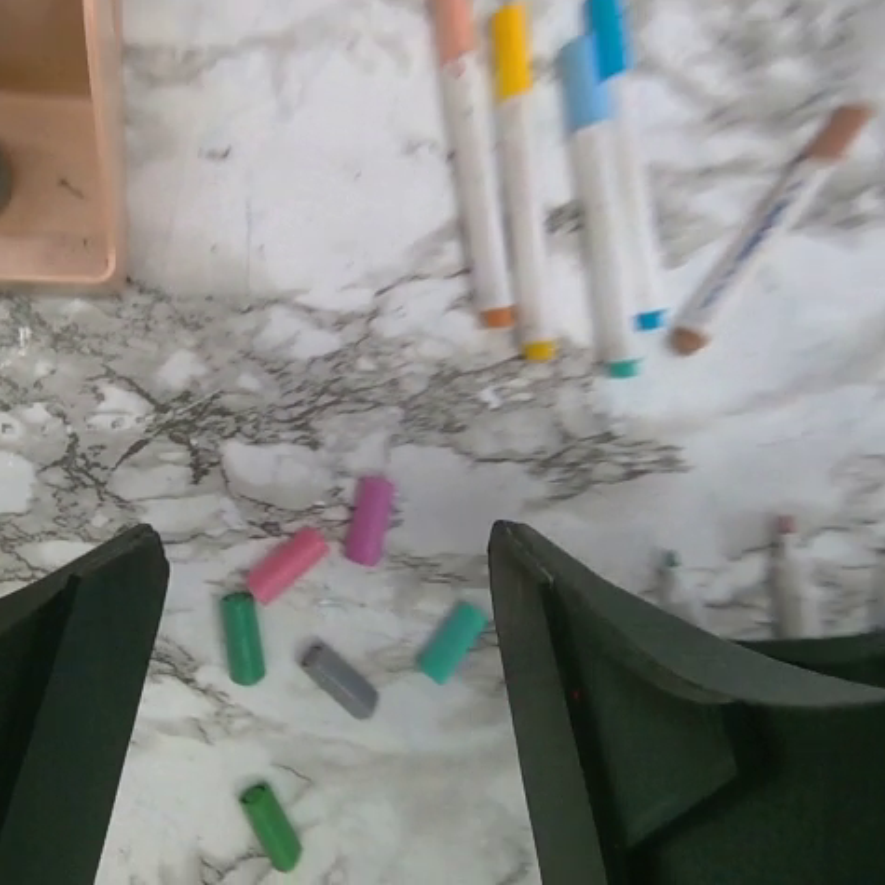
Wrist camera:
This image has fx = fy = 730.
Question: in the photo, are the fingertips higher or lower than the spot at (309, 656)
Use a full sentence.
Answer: The fingertips are higher in the photo.

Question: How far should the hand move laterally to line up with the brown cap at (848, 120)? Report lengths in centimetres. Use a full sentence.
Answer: The side-to-side move that centers the gripper on the brown cap at (848, 120) is 20.6 centimetres right.

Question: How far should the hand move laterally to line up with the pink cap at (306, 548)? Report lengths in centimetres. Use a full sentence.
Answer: The side-to-side move that centers the gripper on the pink cap at (306, 548) is 1.1 centimetres left.

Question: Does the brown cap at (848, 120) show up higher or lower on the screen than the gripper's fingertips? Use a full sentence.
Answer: The brown cap at (848, 120) is higher in the image.

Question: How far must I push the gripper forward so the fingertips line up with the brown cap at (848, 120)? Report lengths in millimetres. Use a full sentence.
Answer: The fingertips would draw even with the brown cap at (848, 120) after a forward move of 205 millimetres.

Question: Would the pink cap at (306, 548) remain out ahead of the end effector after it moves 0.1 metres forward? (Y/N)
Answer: N

